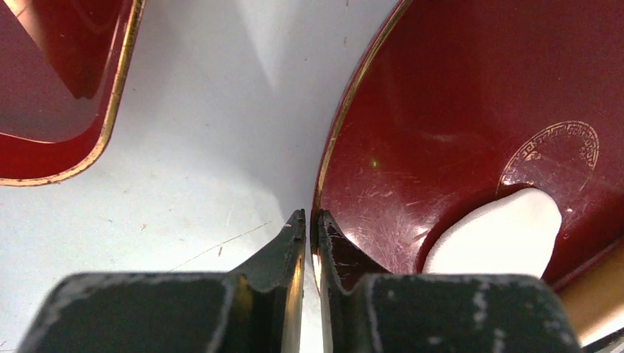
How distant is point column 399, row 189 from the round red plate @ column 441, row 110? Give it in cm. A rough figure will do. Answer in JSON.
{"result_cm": 4}
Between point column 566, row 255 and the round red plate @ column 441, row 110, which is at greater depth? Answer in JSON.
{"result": "point column 566, row 255"}
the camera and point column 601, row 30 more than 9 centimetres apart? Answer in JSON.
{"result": true}
